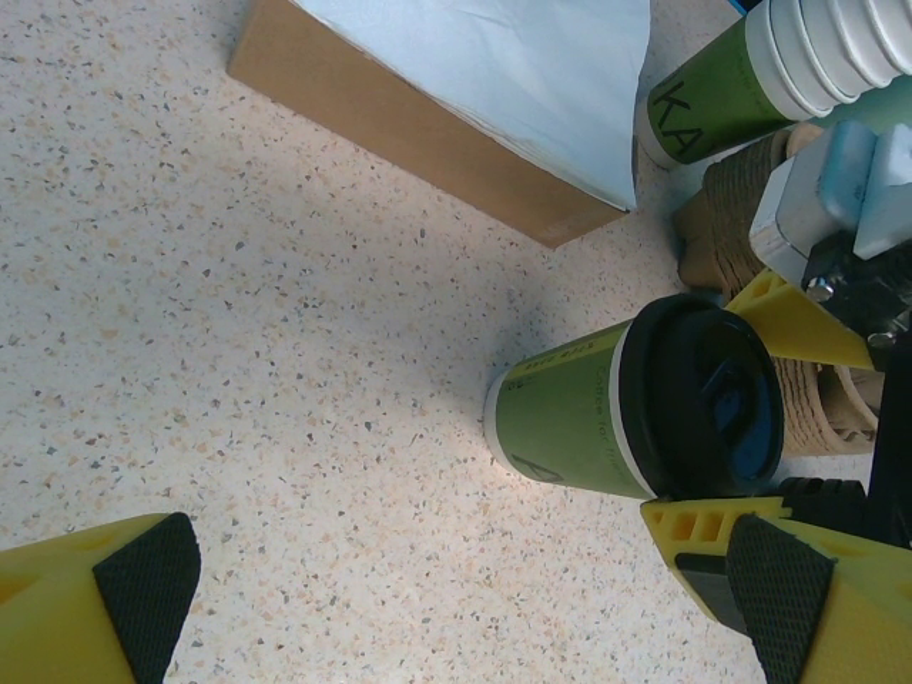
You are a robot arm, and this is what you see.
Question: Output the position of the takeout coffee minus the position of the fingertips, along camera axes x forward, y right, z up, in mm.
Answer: (139, 43, 3)

